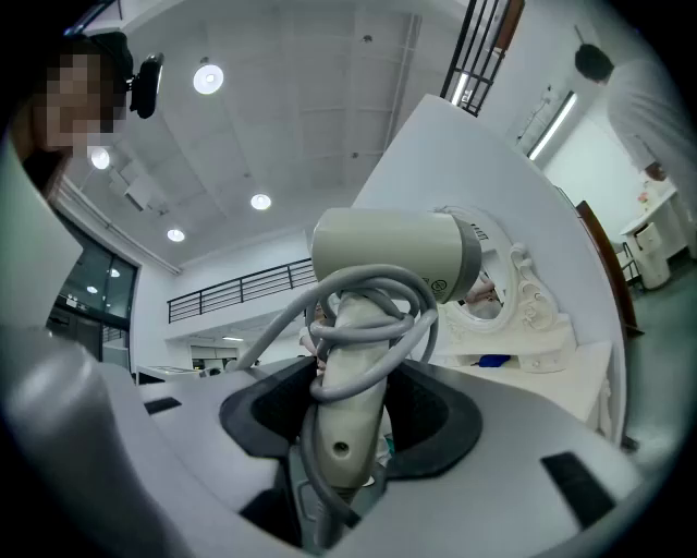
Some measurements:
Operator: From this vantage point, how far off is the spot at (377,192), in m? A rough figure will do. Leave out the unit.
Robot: 1.5
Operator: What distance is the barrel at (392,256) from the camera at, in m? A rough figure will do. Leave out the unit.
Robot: 0.1
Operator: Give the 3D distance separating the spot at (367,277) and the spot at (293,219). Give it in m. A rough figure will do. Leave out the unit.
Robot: 5.6
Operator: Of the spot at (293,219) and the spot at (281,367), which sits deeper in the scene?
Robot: spot at (293,219)
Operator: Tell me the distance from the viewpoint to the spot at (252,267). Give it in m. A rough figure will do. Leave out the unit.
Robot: 4.4
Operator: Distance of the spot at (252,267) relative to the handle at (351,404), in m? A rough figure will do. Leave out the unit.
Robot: 5.2
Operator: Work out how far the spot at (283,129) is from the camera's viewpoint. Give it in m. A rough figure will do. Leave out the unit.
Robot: 2.9
